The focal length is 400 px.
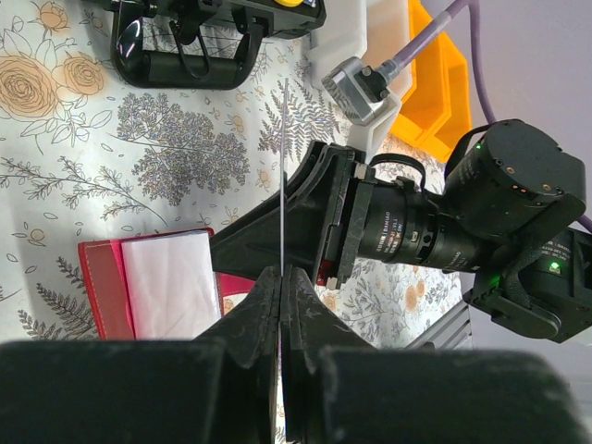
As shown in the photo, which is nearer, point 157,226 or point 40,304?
point 40,304

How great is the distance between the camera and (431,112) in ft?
1.996

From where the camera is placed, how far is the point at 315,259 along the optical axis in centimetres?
26.3

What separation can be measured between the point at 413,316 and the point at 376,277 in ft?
0.425

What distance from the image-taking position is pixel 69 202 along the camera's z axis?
0.258m

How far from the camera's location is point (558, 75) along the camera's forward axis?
0.674m

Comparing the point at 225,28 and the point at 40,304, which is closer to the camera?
the point at 40,304

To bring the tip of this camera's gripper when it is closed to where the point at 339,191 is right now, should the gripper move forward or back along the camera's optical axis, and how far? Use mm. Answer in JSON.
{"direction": "forward", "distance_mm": 103}

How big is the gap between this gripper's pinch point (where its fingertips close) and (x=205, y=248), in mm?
174

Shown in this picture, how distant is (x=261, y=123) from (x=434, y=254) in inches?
8.65

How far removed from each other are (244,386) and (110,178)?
0.894 ft

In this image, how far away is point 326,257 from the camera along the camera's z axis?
0.269 metres

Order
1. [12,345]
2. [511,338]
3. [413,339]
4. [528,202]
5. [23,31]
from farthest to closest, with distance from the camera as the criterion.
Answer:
[511,338], [413,339], [23,31], [528,202], [12,345]

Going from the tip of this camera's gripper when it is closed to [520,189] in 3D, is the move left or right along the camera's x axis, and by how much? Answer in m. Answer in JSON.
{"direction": "right", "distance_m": 0.129}

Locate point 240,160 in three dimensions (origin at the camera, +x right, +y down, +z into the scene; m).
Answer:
(-0.053, -0.058, 0.379)

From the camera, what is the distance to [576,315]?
0.271 metres

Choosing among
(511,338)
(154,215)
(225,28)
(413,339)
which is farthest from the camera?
(511,338)

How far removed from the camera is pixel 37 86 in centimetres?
25.0

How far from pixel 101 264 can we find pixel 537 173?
258 mm

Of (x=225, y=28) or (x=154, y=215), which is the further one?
(x=225, y=28)

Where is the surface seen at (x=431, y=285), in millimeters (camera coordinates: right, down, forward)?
(238, 111, 699)

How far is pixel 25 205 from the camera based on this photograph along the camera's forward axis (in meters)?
0.238

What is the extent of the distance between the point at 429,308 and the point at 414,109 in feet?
1.087

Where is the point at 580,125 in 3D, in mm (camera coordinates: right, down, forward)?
(474, -161, 665)

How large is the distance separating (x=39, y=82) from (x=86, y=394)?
286 millimetres

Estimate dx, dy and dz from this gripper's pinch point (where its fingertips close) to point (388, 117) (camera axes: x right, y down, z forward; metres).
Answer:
(0.064, -0.088, 0.111)

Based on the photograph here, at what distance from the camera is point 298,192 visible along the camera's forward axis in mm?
259
